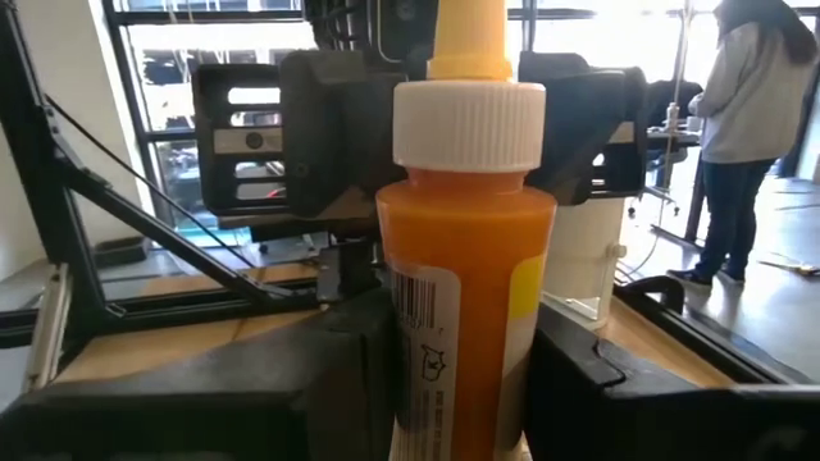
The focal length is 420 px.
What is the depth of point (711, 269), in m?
2.390
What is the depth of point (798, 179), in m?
4.173
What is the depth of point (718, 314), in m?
2.102
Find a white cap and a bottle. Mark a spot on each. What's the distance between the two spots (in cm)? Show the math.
White cap: pixel (468, 123), depth ≈ 6.5 cm
Bottle: pixel (465, 222), depth ≈ 6.7 cm
Offset in the image plane ≈ 1.5 cm
Depth offset = 6.7 − 6.5 = 0.2 cm
Total distance = √(offset in the image plane² + depth offset²) = √(1.5² + 0.2²) = 1.5 cm
